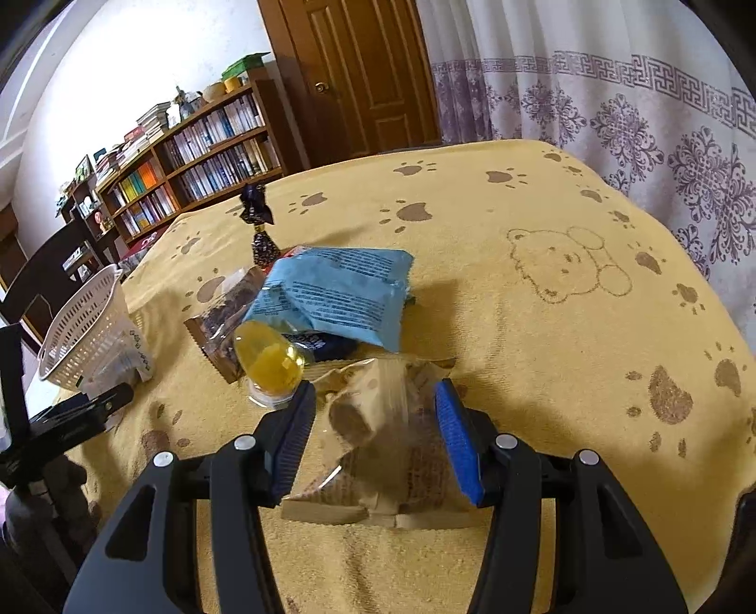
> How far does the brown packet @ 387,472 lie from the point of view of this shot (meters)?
It's about 0.093 m away.
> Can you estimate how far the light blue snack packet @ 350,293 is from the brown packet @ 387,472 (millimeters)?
Close to 104 mm.
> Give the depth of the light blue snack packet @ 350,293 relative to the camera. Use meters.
0.169 m, roughly.
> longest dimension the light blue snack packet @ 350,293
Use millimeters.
Around 85 mm long.
